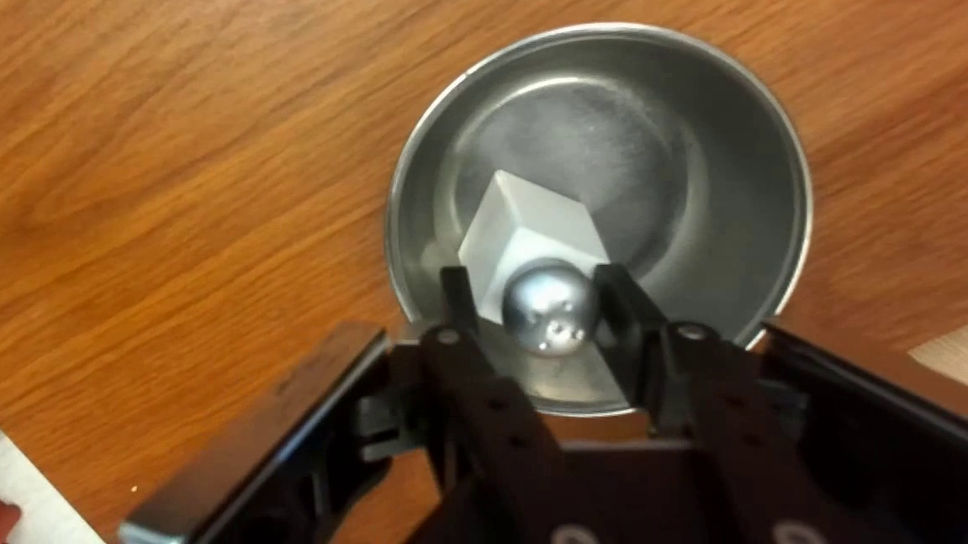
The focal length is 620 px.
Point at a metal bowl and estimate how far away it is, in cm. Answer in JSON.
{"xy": [610, 109], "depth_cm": 21.1}
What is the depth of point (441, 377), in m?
0.110
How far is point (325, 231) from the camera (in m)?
0.235
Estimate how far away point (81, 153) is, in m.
0.231
